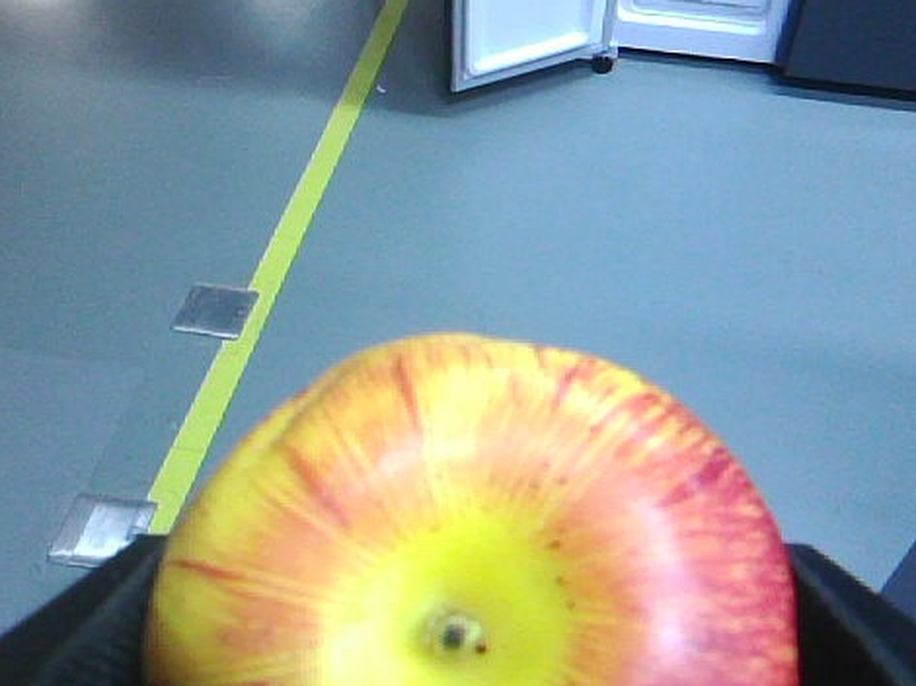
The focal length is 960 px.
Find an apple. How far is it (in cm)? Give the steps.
Position in the image: (470, 614)
Edge pixels: (152, 600), (792, 600)
Span in pixels = 792 - 152 = 640 px
True span ≈ 6.8 cm
Distance from the camera = focal length * true span / span in pixels = 960 * 6.8 / 640 = 10.2 cm
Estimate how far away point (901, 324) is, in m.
1.685
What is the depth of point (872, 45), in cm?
202.8
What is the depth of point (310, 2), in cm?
236.6
